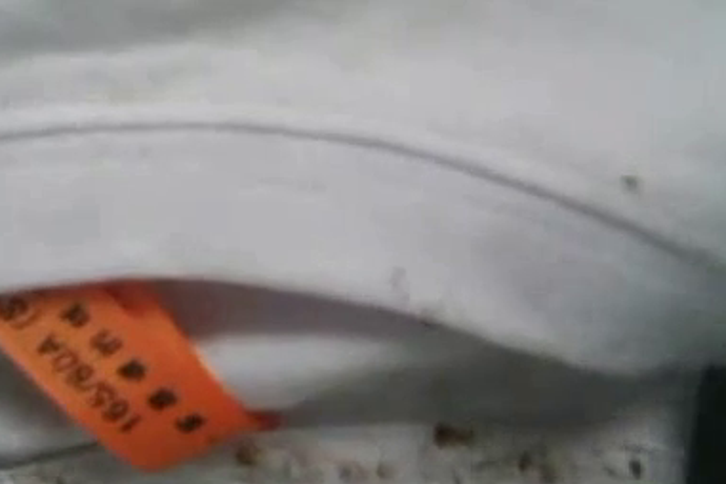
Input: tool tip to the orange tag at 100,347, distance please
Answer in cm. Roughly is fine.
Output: Around 3 cm.
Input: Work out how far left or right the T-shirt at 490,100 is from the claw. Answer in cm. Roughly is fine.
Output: Right 2 cm.
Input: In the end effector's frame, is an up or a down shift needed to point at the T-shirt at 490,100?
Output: Up.
